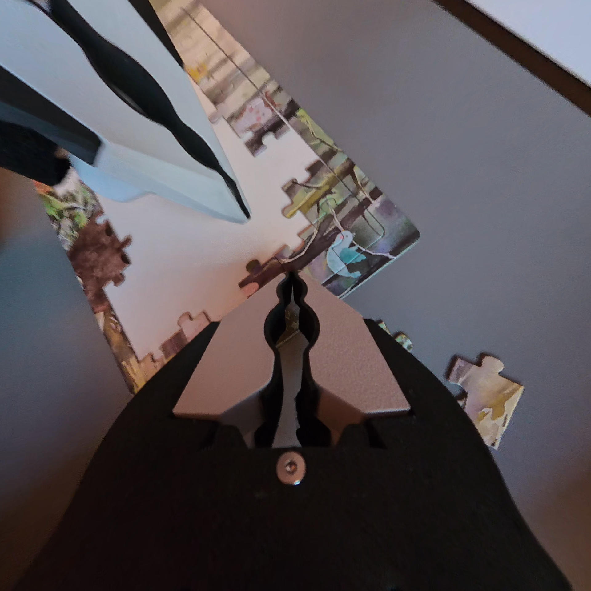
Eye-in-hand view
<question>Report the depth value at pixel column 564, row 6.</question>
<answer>5.4 inches</answer>
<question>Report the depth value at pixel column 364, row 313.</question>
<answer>5.7 inches</answer>
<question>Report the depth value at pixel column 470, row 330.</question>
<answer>5.2 inches</answer>
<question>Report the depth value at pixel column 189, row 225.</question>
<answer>7.2 inches</answer>
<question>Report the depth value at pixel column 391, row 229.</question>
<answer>5.8 inches</answer>
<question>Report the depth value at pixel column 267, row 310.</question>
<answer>4.0 inches</answer>
